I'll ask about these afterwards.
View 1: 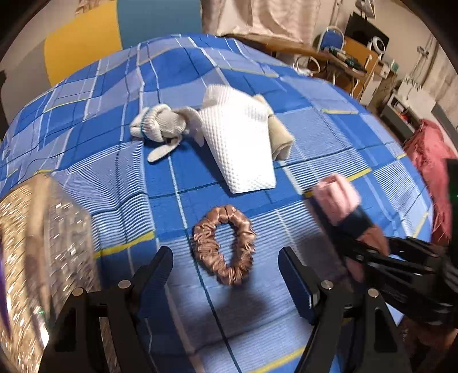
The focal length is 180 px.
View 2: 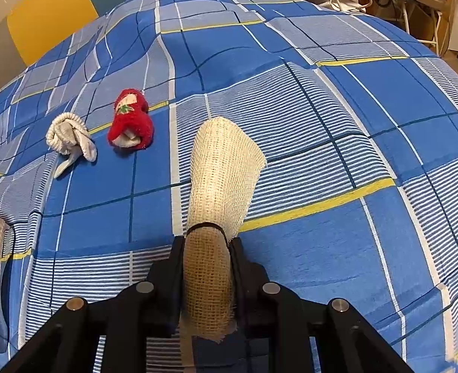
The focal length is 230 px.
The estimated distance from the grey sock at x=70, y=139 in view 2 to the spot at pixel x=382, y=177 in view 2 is 30 cm.
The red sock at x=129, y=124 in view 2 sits 19 cm from the camera.
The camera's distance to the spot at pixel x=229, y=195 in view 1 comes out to 19 cm.
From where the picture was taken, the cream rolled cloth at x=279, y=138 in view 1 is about 19 cm away.
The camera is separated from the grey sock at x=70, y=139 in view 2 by 21 cm.
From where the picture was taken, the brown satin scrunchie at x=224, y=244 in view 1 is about 16 cm away.
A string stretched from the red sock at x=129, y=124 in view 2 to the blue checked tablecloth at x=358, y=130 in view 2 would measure 20 cm.
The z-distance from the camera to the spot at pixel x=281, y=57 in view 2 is 24 cm.
